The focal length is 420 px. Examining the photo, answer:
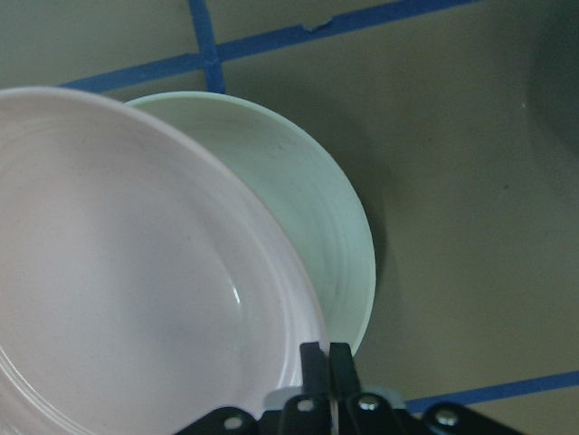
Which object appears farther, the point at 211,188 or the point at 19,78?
the point at 19,78

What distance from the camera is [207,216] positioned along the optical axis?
0.555ft

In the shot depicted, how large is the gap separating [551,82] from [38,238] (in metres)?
0.27

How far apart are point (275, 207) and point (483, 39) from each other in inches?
5.73

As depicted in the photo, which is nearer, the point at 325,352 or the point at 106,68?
the point at 325,352

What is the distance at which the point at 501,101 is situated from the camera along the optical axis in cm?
23.2

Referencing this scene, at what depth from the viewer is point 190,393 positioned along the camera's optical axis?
0.19 metres

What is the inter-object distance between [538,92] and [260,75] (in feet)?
0.51

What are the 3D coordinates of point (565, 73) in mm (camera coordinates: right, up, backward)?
(149, 79, -228)

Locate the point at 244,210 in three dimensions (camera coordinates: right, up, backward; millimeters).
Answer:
(-18, 3, -161)

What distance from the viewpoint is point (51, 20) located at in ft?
0.77

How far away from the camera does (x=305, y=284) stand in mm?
161

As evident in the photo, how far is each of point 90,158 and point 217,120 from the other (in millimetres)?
74

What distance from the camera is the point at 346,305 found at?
242 mm

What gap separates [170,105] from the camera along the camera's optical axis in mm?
216

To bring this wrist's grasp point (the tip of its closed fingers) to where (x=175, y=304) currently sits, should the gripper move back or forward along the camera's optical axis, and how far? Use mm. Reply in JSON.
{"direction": "forward", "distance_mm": 25}

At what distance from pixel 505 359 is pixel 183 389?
0.641 feet

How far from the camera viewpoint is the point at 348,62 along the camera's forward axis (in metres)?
0.23

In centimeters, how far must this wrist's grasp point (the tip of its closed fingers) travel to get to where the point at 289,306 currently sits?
2.7

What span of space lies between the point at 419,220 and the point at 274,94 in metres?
0.11

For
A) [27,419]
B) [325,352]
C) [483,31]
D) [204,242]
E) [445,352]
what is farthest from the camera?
[445,352]

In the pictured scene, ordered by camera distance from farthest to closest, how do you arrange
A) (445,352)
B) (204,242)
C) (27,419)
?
(445,352)
(27,419)
(204,242)

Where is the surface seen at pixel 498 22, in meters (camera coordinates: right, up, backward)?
(0.111, 0.106, -0.225)

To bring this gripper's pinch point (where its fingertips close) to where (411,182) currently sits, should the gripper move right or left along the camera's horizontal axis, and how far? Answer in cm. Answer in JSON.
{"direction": "right", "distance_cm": 5.7}

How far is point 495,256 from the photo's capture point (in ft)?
0.82

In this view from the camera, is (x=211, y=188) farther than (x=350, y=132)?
No

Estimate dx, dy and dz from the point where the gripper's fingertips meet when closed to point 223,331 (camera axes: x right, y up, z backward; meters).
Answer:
(-0.043, 0.008, -0.026)
